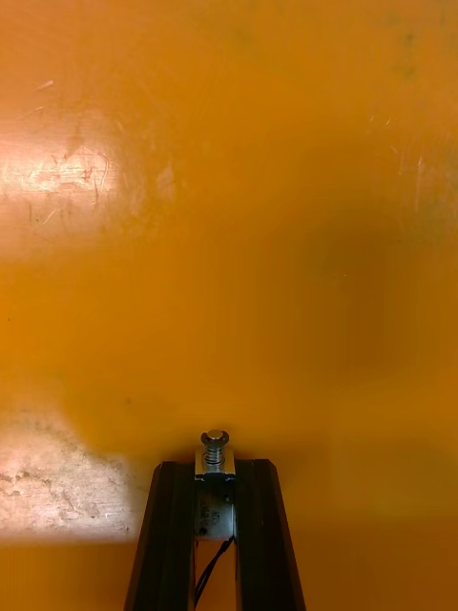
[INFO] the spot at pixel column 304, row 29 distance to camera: 7.9 cm
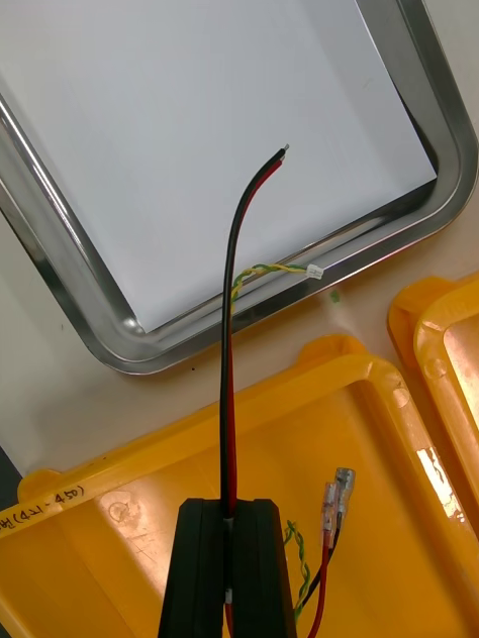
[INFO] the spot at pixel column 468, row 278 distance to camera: 26.0 cm
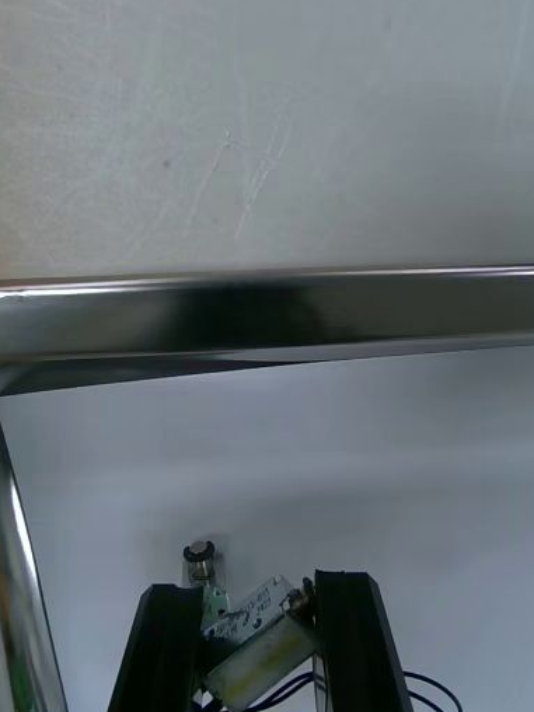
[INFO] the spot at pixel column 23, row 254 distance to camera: 10.7 cm
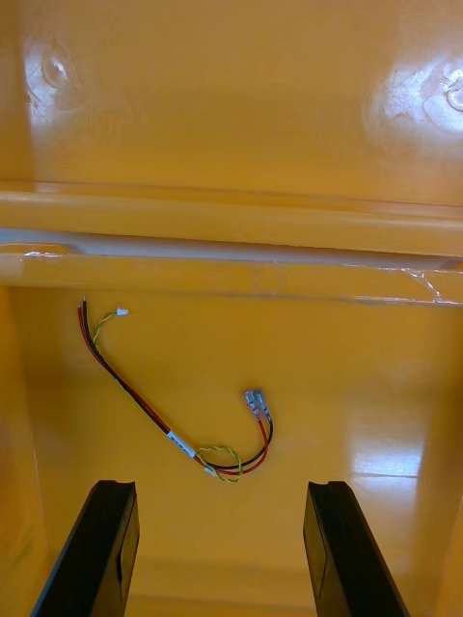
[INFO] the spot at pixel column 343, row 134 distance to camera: 19.9 cm
